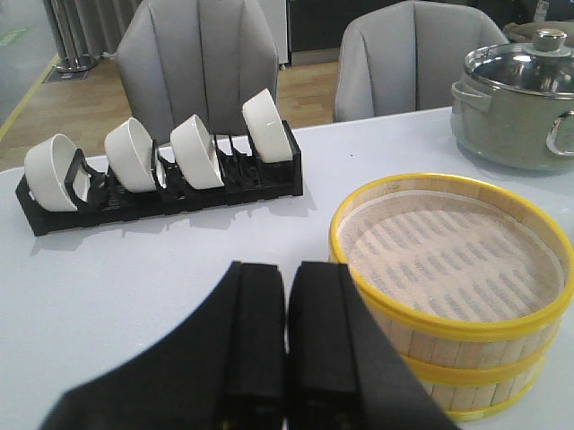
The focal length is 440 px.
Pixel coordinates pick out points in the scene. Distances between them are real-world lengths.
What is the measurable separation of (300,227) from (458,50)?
0.691 metres

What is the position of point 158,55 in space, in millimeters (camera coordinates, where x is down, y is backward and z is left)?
(-441, -1400, 410)

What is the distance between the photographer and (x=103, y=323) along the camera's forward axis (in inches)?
20.09

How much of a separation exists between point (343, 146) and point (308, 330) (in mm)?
762

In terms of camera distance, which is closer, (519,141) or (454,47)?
(519,141)

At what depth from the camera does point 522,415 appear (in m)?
0.402

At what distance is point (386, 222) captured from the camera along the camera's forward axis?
0.491 m

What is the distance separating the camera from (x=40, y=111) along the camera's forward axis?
3161 millimetres

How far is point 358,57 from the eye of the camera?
101.3cm

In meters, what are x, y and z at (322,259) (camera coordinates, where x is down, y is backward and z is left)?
(0.085, -0.583, -0.046)

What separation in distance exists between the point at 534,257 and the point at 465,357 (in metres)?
0.144

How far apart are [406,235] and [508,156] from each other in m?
0.340

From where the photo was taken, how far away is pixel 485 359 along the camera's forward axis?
351 millimetres

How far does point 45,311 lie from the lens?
0.529m

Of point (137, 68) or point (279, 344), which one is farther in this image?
point (137, 68)

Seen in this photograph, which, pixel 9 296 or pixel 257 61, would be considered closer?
pixel 9 296

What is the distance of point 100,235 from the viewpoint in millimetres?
642

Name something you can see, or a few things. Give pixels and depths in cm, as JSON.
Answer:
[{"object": "white liner", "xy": [448, 253], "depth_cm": 44.6}, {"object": "stacked baskets", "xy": [466, 344], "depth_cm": 33.9}]
